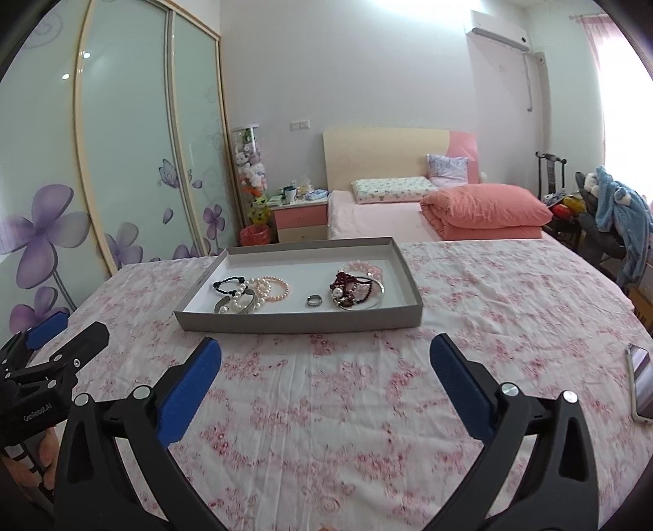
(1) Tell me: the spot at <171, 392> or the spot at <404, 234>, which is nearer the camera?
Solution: spot at <171, 392>
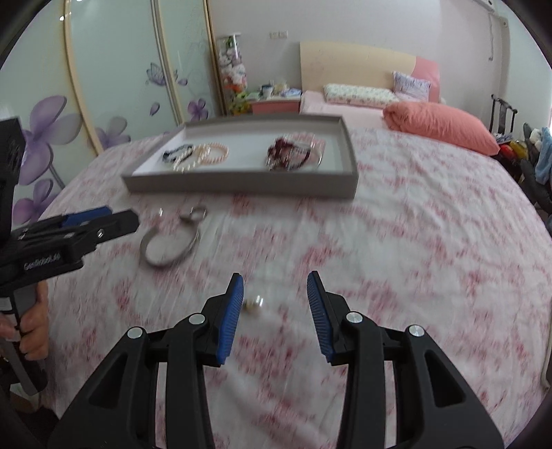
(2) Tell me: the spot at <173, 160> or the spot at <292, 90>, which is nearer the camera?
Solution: spot at <173, 160>
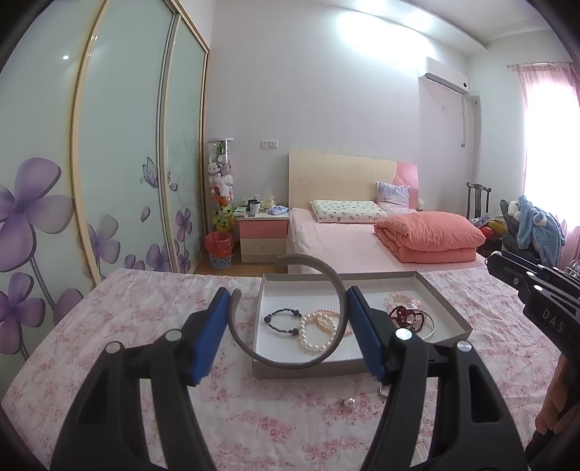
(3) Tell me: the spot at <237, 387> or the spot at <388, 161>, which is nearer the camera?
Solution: spot at <237, 387>
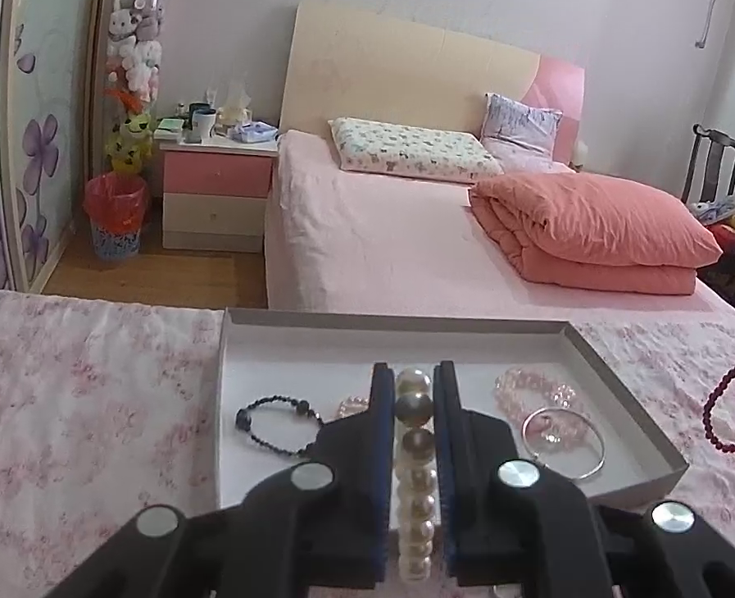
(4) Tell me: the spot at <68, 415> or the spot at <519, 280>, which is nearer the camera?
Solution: spot at <68, 415>
